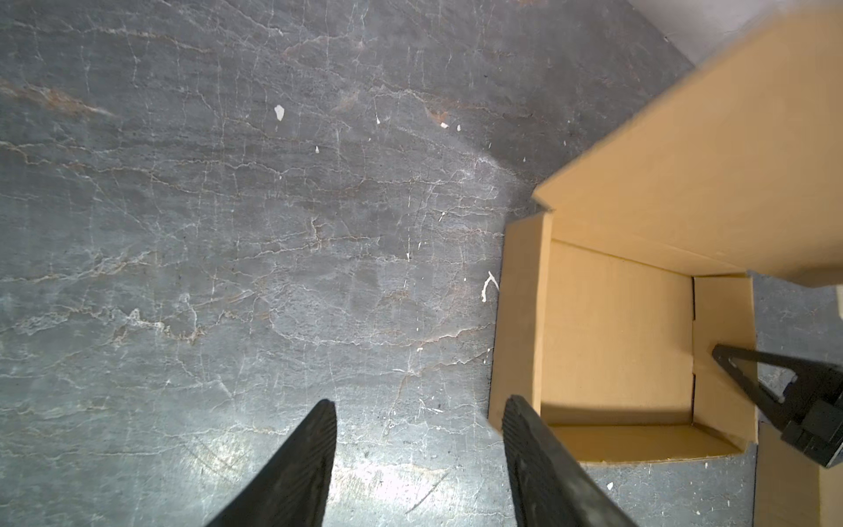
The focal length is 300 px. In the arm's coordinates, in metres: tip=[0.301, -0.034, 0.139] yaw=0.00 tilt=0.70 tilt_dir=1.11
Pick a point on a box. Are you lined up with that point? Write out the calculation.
Box: pixel (616, 328)
Spot straight below the gripper: (355, 352)
Offset right in the picture ≈ 0.259 m
Offset up in the picture ≈ 0.005 m
Picture right, in the arm's axes = (cos(yaw), sin(yaw)) = (cos(0.00), sin(0.00)) = (1.000, 0.000)
Picture up, in the arm's axes = (-sin(yaw), cos(yaw)) = (0.000, 1.000)
Move = offset right × picture right + offset up × picture up = 0.259 × (1.000, 0.000) + 0.005 × (0.000, 1.000) = (0.259, 0.005) m
Goal = tip + move = (0.301, -0.034) + (0.259, 0.005) = (0.560, -0.029) m
Length of the move = √(0.259² + 0.005²) = 0.259 m
Lined up (within 0.02 m)? 0.259 ≥ 0.02, so no
